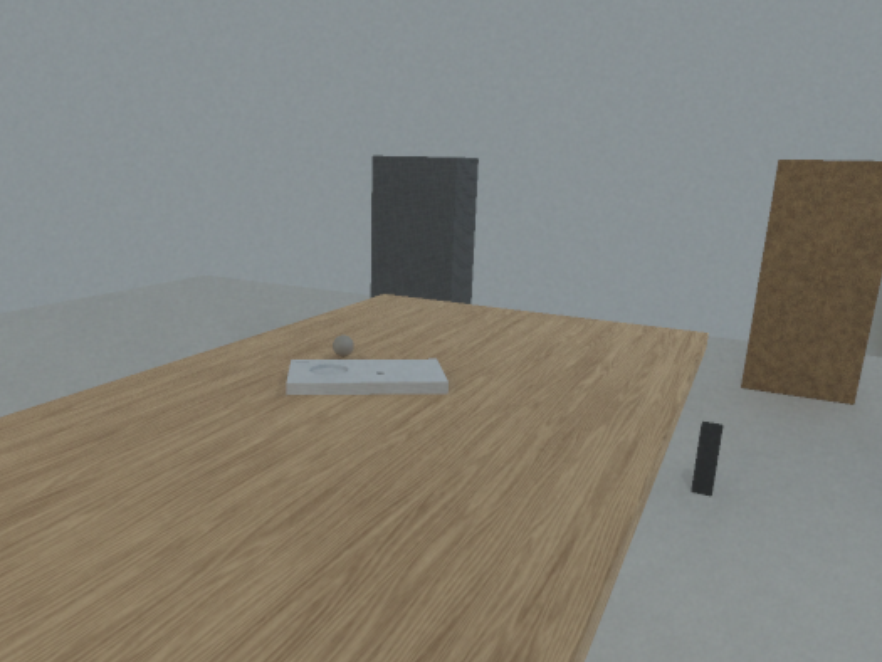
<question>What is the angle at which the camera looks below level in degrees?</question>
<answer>14°</answer>
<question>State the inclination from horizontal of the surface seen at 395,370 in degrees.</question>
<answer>0°</answer>
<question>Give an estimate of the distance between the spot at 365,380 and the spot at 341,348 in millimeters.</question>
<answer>150 mm</answer>
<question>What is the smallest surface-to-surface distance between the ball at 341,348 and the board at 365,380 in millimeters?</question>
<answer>55 mm</answer>
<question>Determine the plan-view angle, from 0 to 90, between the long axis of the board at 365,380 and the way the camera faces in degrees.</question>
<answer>81°</answer>
